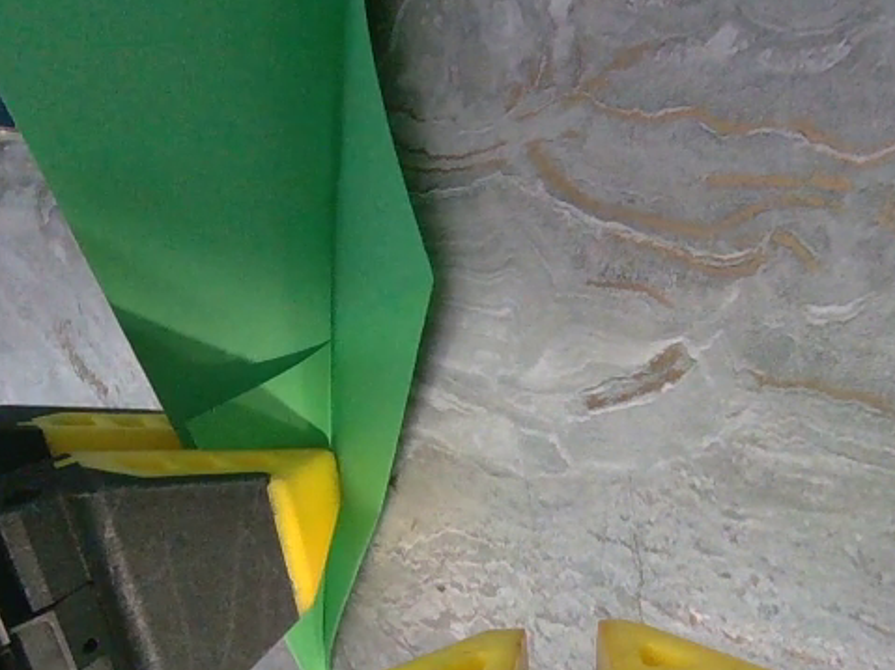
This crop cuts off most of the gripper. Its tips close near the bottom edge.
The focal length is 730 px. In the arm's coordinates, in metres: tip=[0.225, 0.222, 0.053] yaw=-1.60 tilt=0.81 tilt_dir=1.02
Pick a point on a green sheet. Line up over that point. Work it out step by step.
Green sheet: at (189, 86)
Spot straight below the gripper: (720, 580)
Error right in the image ≈ -0.090 m
Error up in the image ≈ 0.091 m
Image right, in the arm's axes = (cos(yaw), sin(yaw)) = (cos(-1.60), sin(-1.60)) = (-0.029, -1.000)
Image up, in the arm's axes = (-sin(yaw), cos(yaw)) = (1.000, -0.029)
Move = error right · image right + error up · image up = -0.090 · (-0.029, -1.000) + 0.091 · (1.000, -0.029) = (0.094, 0.087) m
Target = tip + move = (0.225, 0.222) + (0.094, 0.087) = (0.319, 0.309) m
Length of the move = √(0.094² + 0.087²) = 0.128 m
Lined up to begin with (within 0.02 m)? 0.128 ≥ 0.02, so no
